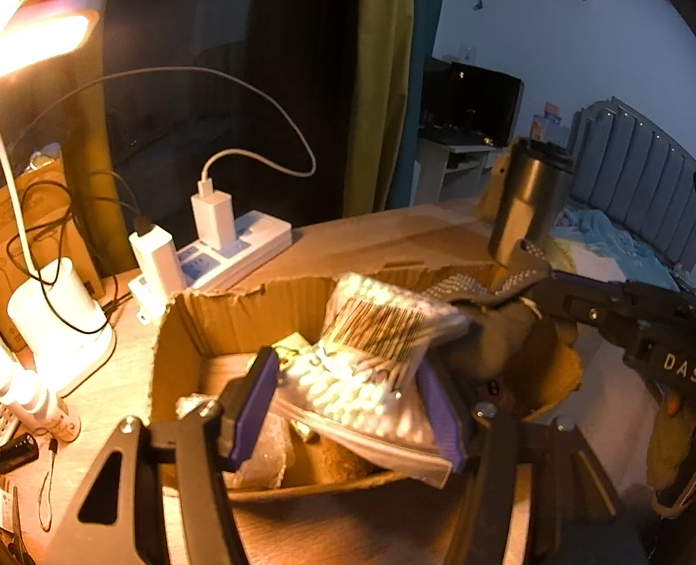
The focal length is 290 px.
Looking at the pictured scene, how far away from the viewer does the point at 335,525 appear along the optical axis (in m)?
0.125

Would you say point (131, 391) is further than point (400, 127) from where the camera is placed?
No

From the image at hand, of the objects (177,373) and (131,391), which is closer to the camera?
(177,373)

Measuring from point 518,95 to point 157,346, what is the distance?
183.2 cm

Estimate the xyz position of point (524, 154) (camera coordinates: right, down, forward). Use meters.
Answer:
(0.200, -0.145, 0.254)

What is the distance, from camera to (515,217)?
29.5 cm

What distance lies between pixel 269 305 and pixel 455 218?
357mm

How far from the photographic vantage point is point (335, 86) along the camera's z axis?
0.724 m

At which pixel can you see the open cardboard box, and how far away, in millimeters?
(216, 317), 182 millimeters

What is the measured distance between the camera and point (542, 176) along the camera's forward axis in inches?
9.66

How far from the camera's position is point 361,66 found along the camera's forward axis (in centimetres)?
60.9

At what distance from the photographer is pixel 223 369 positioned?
0.642ft

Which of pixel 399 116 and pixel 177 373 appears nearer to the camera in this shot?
pixel 177 373

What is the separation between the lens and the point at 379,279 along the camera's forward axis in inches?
7.94

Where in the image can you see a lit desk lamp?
(35, 38)

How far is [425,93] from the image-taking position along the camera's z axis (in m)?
1.166

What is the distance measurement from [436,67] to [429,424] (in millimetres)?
1599

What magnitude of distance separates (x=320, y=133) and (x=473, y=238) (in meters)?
0.636

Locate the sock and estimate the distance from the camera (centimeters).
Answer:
[491, 336], 13.0 centimeters

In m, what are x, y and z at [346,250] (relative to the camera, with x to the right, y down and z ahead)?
(-0.002, -0.039, 0.345)
